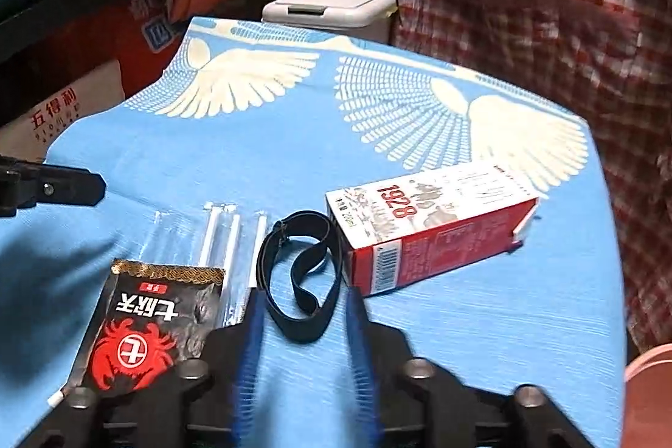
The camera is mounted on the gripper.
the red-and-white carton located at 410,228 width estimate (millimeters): 58
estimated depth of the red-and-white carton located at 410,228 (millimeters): 176
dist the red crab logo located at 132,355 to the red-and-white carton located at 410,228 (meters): 0.149
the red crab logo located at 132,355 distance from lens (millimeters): 158
